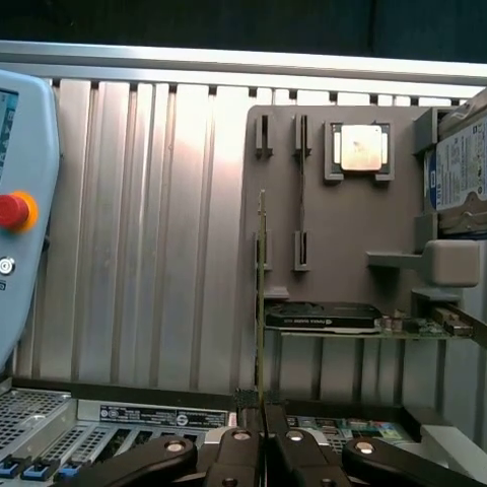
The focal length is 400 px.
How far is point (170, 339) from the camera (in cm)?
38.8
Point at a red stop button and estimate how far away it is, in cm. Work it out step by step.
Pixel: (8, 210)
Edge pixels: (9, 195), (9, 229)
Size in pixels = 229 - 195 = 34 px
Real size ~ 2.9 cm
Depth = focal length * real size / size in pixels = 400 * 2.9 / 34 = 34.1 cm
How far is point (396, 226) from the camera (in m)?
0.380
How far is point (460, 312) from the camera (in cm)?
31.8
